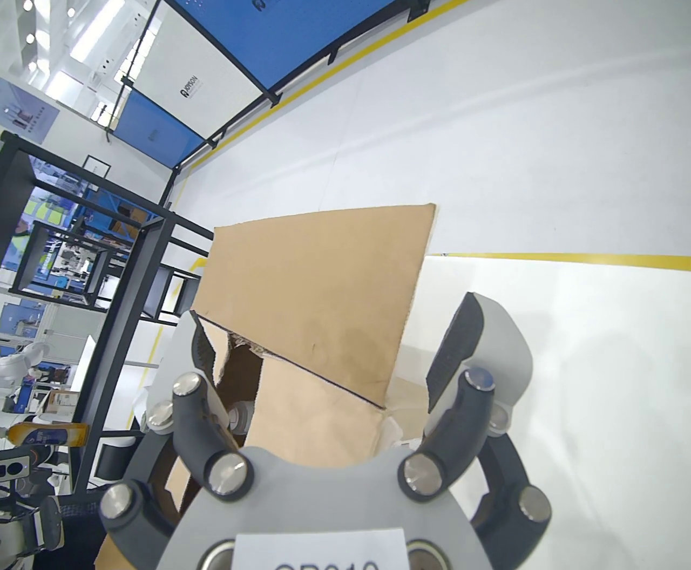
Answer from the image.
**Camera-to-white table at 568,345 range? Reply in plain English.**
Looking through the camera, the white table at 568,345 is about 21.1 cm away.

**If I'm looking through this camera, how far away is the box at 325,279? Reply in plain English.**
The estimated depth of the box at 325,279 from the camera is 19.3 cm.

**What's the camera-distance offset of the surface at 387,240 beyond the surface at 366,473? Reply in plain English.**
The additional distance from the camera to the surface at 387,240, beyond the surface at 366,473, is 10.7 cm.

**Which object lies further away from the lens, the surface at 147,264 or the surface at 492,204? Reply in plain English.**
Of the pair the surface at 147,264 and the surface at 492,204, the one farther out is the surface at 492,204.

**What's the camera's distance to the surface at 496,213? Reply in plain English.**
From the viewpoint of this photo, the surface at 496,213 is 86.8 cm away.

**At what distance from the camera does the surface at 597,83 appear? Reply in plain English.**
Along the camera's viewing axis, the surface at 597,83 is 77.0 cm out.

